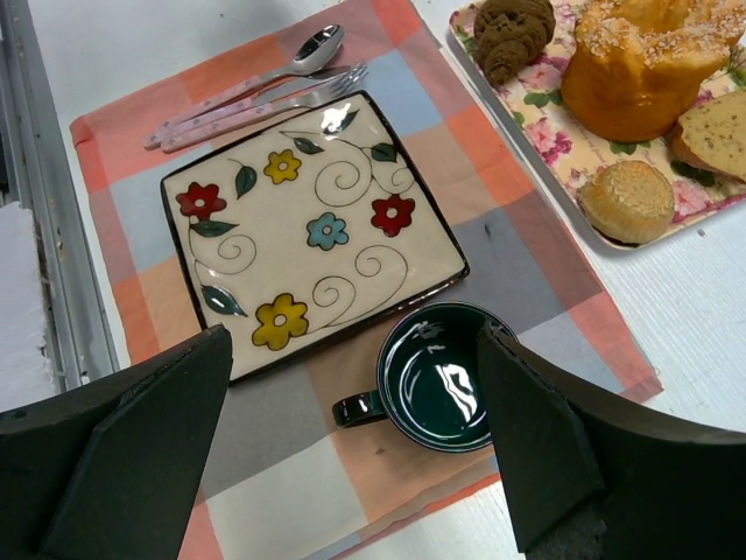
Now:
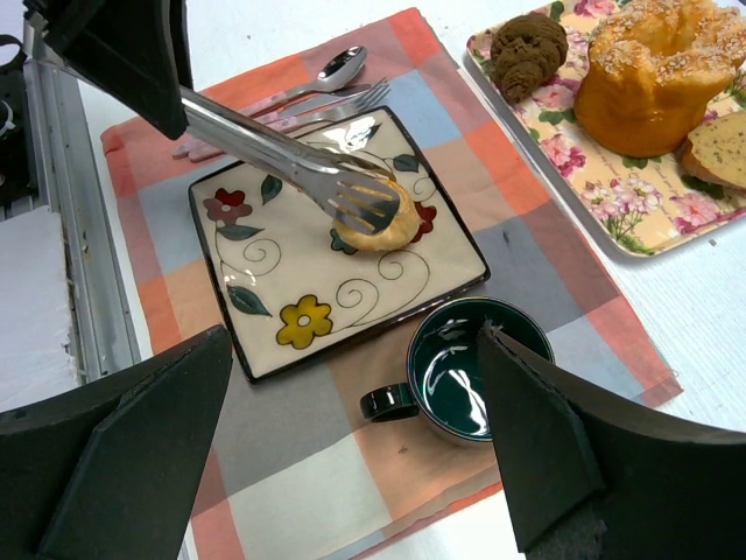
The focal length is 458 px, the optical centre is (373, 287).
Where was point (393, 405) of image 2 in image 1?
[365, 413]
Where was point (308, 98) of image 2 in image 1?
[283, 82]
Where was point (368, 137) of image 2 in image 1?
[345, 124]
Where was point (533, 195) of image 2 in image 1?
[516, 184]
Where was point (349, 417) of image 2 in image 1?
[326, 418]
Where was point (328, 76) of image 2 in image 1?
[303, 58]
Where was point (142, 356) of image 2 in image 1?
[120, 357]
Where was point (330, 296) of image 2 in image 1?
[306, 295]
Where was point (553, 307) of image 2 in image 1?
[534, 303]
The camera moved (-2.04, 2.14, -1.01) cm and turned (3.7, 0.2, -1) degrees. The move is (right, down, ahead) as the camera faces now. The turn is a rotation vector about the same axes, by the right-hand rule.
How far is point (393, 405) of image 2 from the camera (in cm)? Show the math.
Match in image 1: (365, 413)
Lens distortion: small
Without the rotation = (365, 413) rotated by (-3.7, -0.2, 1) degrees = (361, 445)
Parallax in y = 445 - 405 = 40 px
Pixels from centre = 445 - 287 = 158 px
Depth = (focal length * move down - pixels from centre * move ahead) / parallax = (458 * 2.14 - 158 * (-1.01)) / 40 = (980.12 - (-159.58)) / 40 = 1139.7 / 40 = 28.5 cm
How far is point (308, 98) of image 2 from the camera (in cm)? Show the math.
Match in image 1: (283, 82)
Lens distortion: small
Without the rotation = (283, 82) rotated by (-3.7, -0.2, 1) degrees = (287, 115)
Parallax in x = 287 - 308 = -21 px
Pixels from centre = 287 - 373 = -86 px
Depth = (focal length * move right - pixels from centre * move ahead) / parallax = (458 * (-2.04) - (-86) * (-1.01)) / (-21) = (-934.32 - 86.86) / (-21) = -1021.18 / (-21) = 48.6 cm
